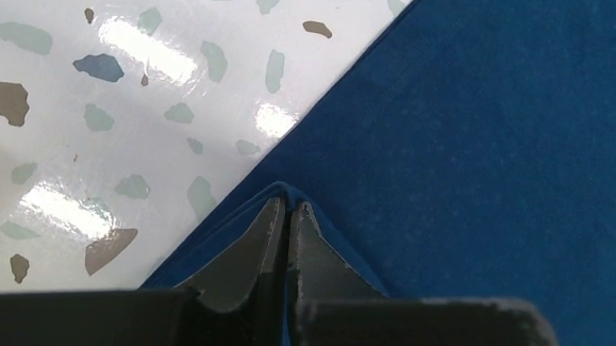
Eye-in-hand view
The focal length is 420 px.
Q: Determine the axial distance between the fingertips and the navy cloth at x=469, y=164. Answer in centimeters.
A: 5 centimeters
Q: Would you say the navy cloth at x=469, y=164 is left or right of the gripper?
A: right
